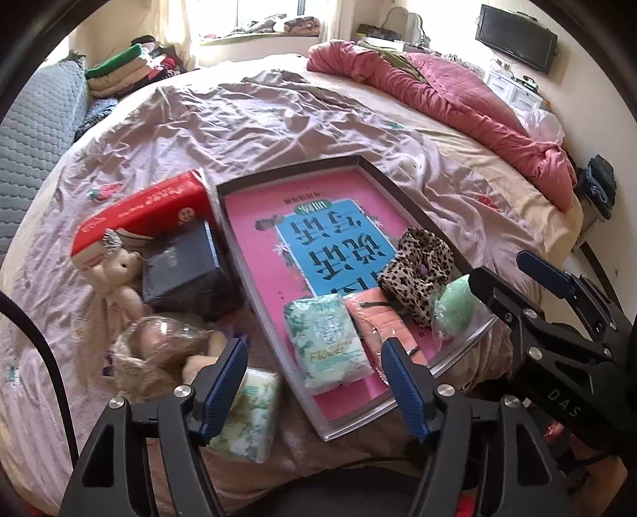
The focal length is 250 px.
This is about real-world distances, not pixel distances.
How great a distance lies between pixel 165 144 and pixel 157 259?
37.8cm

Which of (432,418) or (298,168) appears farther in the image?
(298,168)

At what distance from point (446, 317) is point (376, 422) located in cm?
11.4

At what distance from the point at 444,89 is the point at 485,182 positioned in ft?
1.74

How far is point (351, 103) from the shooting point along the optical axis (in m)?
0.57

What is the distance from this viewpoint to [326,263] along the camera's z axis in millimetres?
258

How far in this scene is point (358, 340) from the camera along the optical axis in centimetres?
18.8

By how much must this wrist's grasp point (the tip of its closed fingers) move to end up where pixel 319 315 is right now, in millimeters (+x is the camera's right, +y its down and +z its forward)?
(3, -5, 63)

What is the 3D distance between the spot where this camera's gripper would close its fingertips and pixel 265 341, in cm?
9.3

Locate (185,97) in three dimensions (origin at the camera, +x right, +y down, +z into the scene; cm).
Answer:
(-38.0, -52.6, 49.0)

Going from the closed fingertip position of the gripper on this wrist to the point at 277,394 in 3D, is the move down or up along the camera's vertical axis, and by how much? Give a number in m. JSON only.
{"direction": "down", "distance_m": 0.052}

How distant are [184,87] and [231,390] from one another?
2.859 feet

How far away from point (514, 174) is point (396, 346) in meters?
0.72

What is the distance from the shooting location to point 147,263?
0.19 meters

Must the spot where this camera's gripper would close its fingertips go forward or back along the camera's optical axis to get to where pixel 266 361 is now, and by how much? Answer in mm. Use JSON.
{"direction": "forward", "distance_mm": 69}

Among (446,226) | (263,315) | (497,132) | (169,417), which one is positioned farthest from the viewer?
(497,132)

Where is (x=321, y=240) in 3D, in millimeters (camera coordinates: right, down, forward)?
(6, -43, 274)

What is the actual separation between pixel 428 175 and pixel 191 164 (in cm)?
42.2

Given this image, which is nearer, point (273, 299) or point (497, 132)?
point (273, 299)

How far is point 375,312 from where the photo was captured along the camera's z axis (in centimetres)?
21.2

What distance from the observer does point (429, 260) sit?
23.8cm

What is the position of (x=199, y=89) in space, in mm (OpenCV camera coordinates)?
(-388, -628, 563)

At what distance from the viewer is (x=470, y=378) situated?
22.6cm

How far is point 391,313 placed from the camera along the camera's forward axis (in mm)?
213

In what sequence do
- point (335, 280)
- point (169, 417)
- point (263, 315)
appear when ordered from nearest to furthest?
point (169, 417), point (263, 315), point (335, 280)

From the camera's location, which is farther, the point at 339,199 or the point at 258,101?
the point at 258,101

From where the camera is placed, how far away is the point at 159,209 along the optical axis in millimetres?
194
